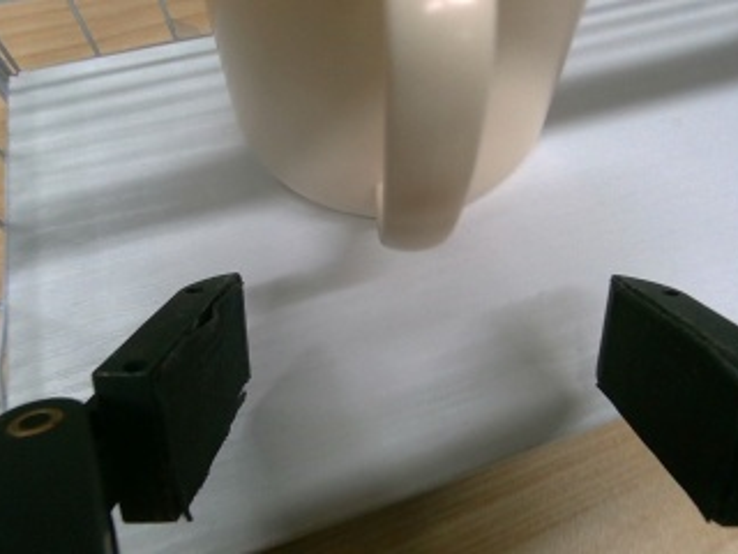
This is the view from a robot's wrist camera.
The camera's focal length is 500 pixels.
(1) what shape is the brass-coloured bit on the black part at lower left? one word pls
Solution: Ring
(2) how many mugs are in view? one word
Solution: One
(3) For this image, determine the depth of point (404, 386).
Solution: From where the picture was taken, point (404, 386) is about 11.2 centimetres away.
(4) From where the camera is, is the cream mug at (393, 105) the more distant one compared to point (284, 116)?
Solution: no
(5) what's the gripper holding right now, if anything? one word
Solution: Nothing
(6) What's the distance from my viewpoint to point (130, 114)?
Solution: Point (130, 114) is at a depth of 14.8 centimetres.
